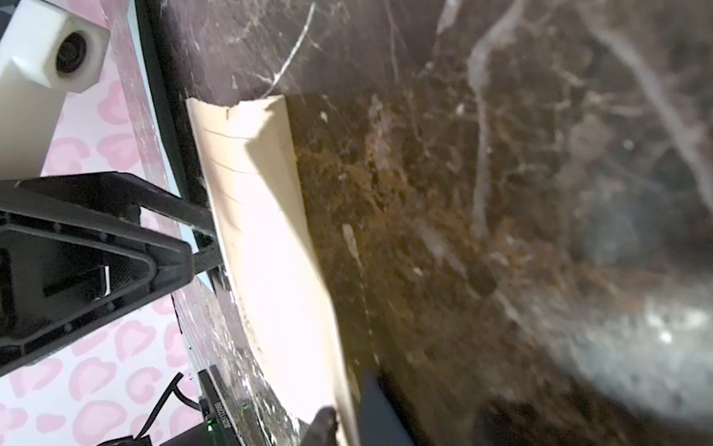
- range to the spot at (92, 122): 686 millimeters
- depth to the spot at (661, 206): 52 millimeters
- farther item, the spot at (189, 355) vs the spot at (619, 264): The spot at (189, 355)
